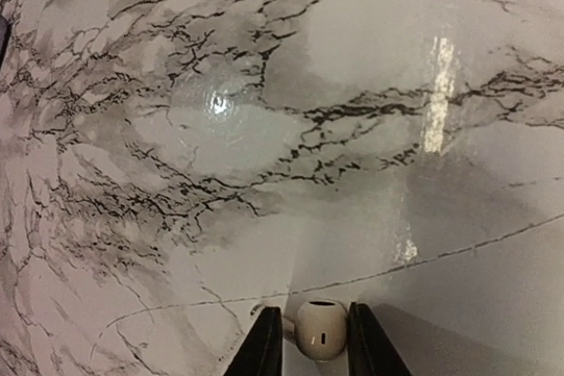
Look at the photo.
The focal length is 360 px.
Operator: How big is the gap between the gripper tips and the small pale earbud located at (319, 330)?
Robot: 0.5 cm.
